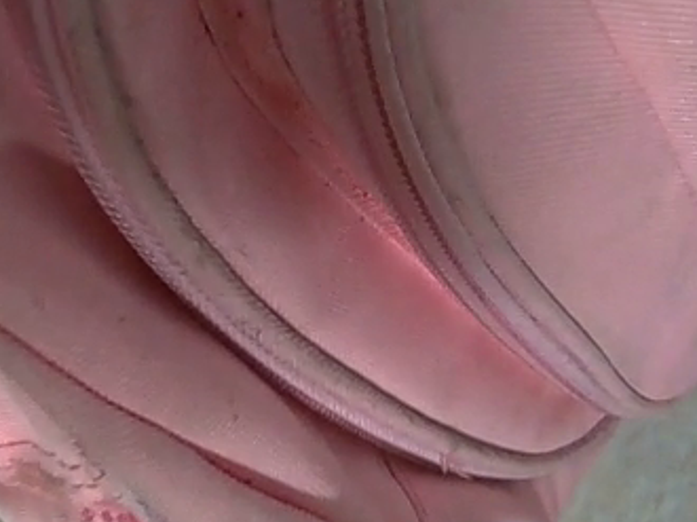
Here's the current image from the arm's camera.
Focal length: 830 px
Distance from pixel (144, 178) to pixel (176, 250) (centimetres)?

1.0

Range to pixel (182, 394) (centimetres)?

11.6

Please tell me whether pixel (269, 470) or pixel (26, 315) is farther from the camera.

pixel (269, 470)

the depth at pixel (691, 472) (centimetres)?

47.8

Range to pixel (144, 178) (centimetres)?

10.5

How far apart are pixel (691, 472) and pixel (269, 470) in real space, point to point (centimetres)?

41.5

